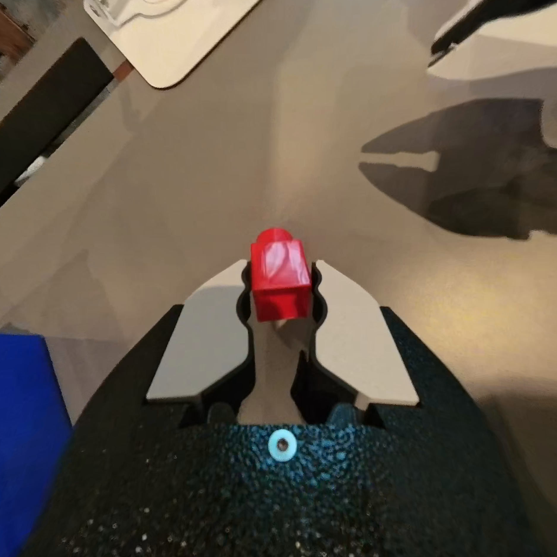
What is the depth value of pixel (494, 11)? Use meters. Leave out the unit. 0.092
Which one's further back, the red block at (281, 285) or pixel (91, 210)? pixel (91, 210)
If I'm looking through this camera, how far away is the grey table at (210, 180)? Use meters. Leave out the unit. 0.207
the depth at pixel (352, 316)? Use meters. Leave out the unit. 0.089
